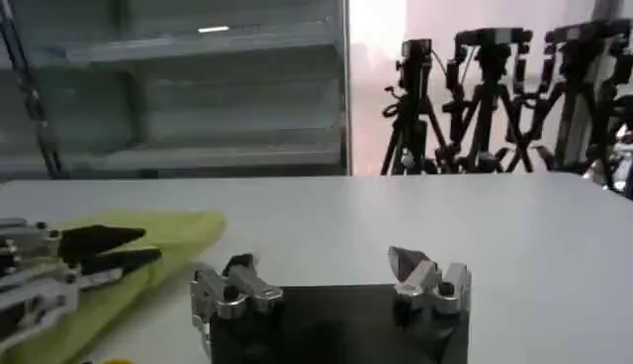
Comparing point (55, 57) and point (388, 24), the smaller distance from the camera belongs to point (55, 57).
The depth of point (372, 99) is 1.33 meters.
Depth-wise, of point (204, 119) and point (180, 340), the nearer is point (180, 340).
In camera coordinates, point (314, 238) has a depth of 0.38 meters.
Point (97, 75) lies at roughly 1.26 meters from the camera.
